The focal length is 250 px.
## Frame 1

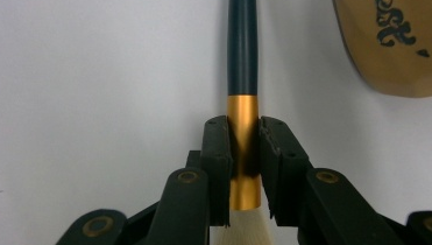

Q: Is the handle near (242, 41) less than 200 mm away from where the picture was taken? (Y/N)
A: Y
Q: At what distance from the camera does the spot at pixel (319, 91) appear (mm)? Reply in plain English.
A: 118 mm from the camera.
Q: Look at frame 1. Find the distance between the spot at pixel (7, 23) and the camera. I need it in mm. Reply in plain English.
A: Depth: 104 mm.
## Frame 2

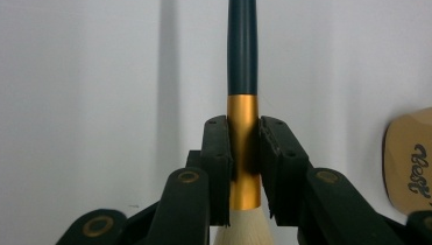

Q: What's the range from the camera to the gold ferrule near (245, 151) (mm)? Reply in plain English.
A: The depth is 84 mm.
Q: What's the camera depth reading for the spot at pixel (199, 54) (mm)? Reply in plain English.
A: Depth: 172 mm.
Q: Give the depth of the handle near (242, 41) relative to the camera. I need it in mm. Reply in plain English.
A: Looks like 83 mm.
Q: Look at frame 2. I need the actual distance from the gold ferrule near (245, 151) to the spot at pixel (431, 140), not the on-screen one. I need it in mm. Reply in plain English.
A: Straight line: 144 mm.
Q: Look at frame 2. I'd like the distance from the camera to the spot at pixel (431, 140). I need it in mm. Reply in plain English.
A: About 154 mm.
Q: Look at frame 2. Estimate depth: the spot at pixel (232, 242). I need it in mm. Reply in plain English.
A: The spot at pixel (232, 242) sits about 83 mm away.
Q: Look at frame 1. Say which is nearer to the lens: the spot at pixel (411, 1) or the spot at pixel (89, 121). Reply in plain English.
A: I'd say the spot at pixel (411, 1).
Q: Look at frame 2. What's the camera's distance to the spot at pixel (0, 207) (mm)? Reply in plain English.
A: That's 149 mm.
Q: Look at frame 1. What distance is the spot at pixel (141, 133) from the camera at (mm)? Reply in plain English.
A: Approximately 111 mm.
